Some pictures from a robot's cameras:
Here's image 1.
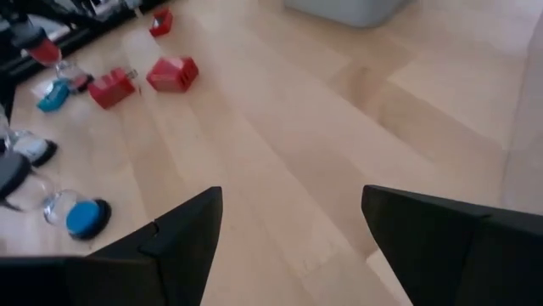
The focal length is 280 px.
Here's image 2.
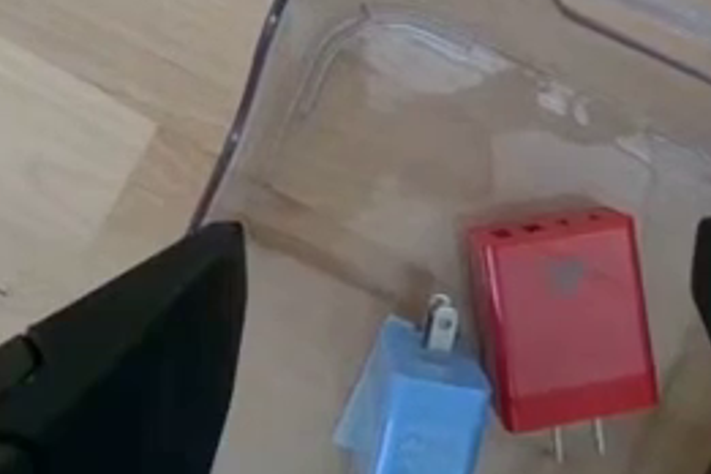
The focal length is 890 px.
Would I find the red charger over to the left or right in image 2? right
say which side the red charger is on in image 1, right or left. left
